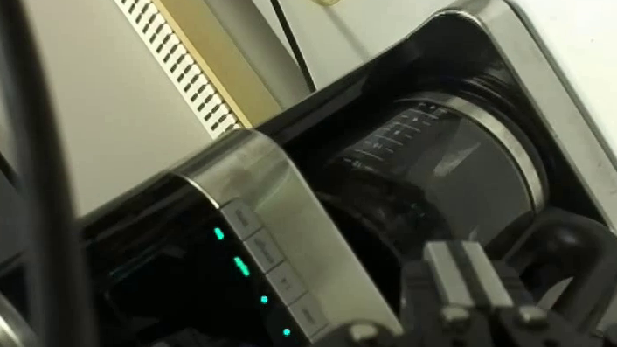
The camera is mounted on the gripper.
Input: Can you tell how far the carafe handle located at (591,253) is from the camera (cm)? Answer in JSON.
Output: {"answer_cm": 35.1}
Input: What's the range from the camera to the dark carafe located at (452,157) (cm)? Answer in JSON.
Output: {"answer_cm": 36.5}
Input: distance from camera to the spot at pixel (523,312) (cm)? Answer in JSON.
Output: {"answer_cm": 12.6}
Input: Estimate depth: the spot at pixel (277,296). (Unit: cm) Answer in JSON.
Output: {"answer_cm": 25.2}
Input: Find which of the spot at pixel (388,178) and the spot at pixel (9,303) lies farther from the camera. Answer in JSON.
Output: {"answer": "spot at pixel (388,178)"}
